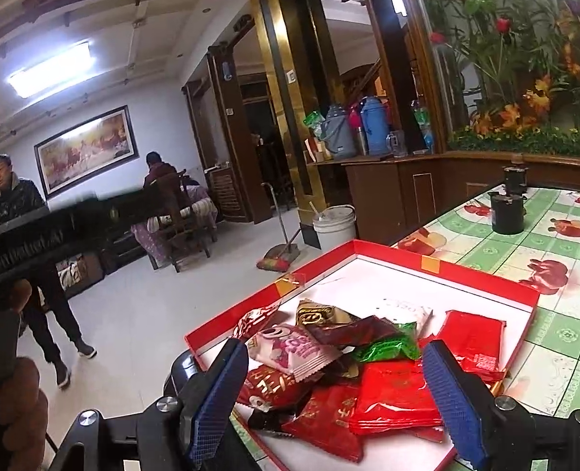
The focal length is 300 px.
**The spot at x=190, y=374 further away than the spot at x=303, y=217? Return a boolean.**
false

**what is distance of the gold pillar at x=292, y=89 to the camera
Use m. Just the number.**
2.1

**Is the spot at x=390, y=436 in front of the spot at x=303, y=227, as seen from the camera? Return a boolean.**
true

